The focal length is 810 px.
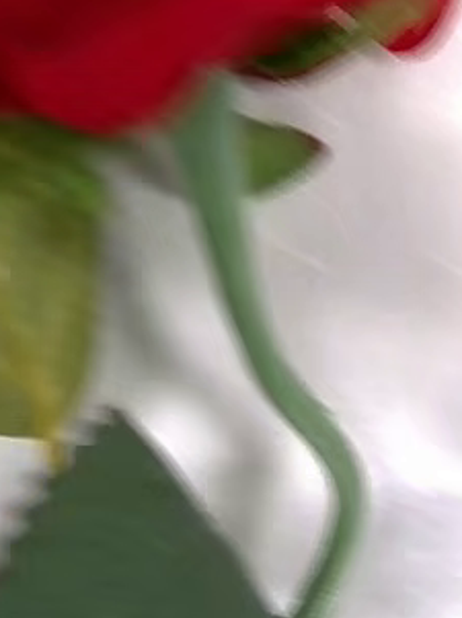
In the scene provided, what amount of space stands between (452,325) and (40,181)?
61mm

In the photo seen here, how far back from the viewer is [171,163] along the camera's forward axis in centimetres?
11.0

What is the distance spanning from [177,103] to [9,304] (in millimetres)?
36

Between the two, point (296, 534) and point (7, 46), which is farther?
point (296, 534)

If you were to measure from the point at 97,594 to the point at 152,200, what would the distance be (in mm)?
60

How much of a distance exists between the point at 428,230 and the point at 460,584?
0.181ft

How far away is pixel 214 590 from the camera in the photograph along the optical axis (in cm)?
12.7

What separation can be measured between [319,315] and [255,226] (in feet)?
0.05

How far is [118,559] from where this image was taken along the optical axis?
0.413 ft

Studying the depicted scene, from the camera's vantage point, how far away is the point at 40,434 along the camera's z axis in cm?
11.9

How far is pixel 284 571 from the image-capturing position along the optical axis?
0.13 metres

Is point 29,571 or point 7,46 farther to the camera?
point 29,571

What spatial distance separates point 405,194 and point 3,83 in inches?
2.21

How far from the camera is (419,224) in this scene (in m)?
0.11

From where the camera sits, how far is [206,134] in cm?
10.5

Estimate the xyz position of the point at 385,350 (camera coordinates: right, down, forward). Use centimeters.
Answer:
(2.2, 0.5, 11.6)

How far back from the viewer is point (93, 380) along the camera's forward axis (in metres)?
0.12

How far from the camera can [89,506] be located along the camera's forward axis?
125 mm

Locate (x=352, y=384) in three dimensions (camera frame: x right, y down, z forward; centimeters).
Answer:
(1.7, 1.0, 11.8)

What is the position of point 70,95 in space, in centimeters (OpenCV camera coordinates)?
(-2.1, -2.7, 10.1)
